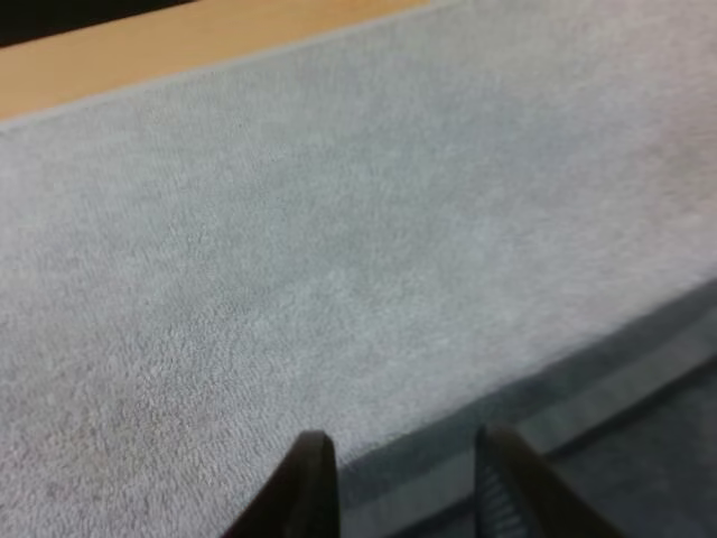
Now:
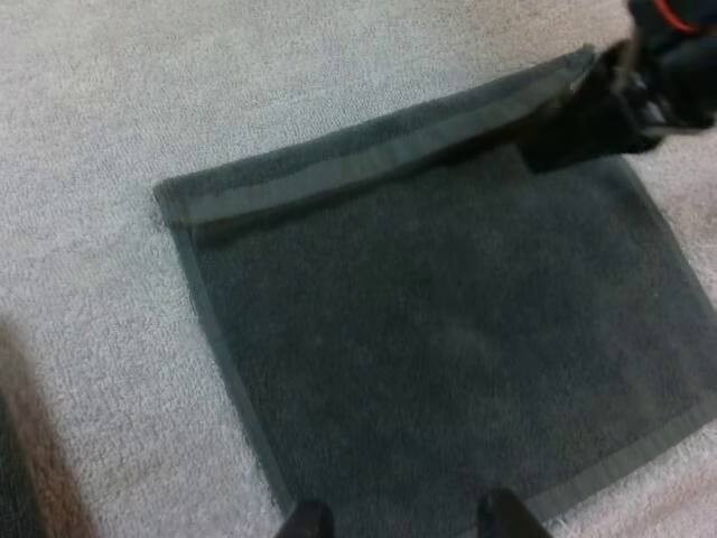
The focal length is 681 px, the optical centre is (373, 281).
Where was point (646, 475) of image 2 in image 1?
out of view
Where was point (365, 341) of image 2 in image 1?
out of view
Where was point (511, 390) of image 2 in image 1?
out of view
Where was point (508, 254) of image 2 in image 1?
out of view
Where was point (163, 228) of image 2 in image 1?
out of view
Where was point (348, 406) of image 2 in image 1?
out of view
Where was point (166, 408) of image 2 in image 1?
out of view
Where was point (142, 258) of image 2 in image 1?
out of view
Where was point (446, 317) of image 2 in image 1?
out of view
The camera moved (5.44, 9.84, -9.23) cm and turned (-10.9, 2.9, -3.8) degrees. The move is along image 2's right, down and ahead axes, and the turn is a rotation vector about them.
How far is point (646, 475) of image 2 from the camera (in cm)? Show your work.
Same point in image 1: out of view, so can't triangulate
Depth by eye ≈ 37.0 cm
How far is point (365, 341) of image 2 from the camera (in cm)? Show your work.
Same point in image 1: out of view, so can't triangulate
Depth by eye ≈ 36.1 cm
